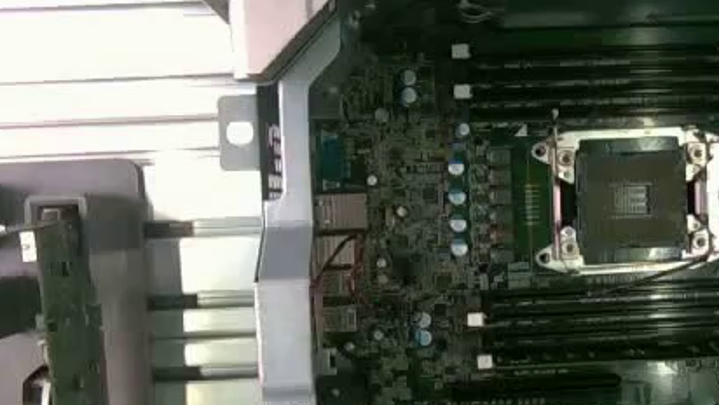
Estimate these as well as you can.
The segment joining the square CPU socket @ (x=630, y=184) and the motherboard @ (x=602, y=250) has a length of 1.5 inches.
A grasp on the square CPU socket @ (x=630, y=184) requires a jaw opening of about 2.3 inches.
From the viewpoint of this photo, the motherboard @ (x=602, y=250) is 14.2 inches away.
